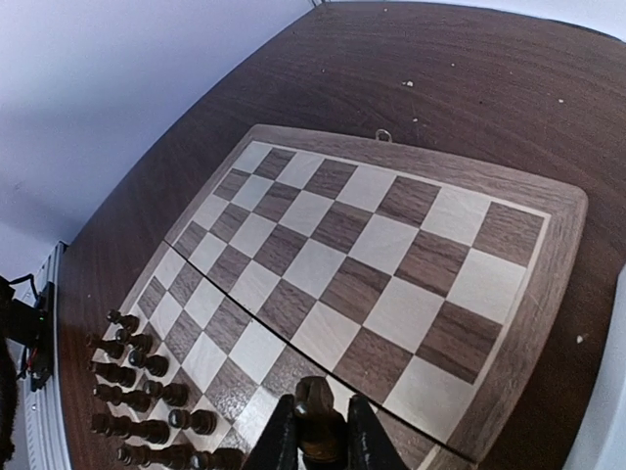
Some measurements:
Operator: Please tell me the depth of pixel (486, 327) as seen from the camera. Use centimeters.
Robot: ~13.0 cm
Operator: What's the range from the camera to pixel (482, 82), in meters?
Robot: ~0.242 m
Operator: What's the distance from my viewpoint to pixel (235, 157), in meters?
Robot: ~0.298 m
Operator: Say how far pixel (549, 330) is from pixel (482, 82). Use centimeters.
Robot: ~21.6 cm
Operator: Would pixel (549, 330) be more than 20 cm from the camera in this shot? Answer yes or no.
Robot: No
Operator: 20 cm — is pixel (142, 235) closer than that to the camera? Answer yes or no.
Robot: No
